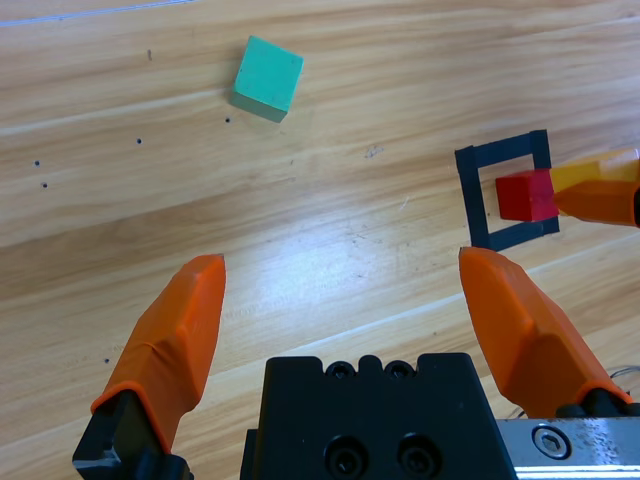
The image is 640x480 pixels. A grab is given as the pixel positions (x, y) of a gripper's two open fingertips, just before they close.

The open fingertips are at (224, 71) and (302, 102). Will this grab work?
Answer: Yes

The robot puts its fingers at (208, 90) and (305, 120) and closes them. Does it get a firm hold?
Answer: Yes

